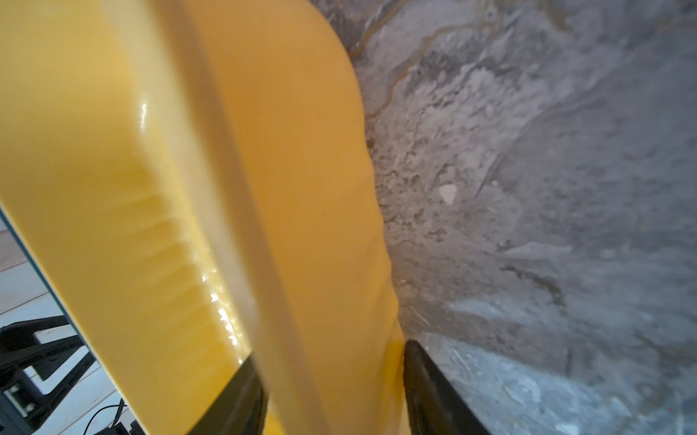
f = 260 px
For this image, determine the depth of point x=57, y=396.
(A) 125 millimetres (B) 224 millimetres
B
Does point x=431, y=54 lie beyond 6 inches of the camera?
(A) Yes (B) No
B
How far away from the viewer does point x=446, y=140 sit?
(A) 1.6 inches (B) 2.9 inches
B
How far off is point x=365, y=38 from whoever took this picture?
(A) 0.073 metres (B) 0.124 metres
A
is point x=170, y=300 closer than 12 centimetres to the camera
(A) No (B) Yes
A
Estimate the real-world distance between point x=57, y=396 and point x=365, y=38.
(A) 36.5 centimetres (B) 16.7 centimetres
A
